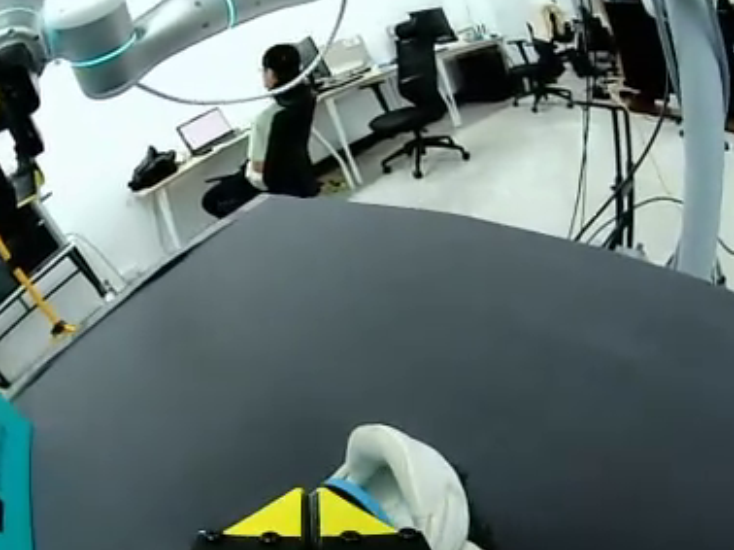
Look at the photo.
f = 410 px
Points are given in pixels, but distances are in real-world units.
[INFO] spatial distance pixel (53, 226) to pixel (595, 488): 2840 mm.
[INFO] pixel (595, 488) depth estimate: 213 mm.
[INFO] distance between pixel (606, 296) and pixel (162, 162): 2673 mm.
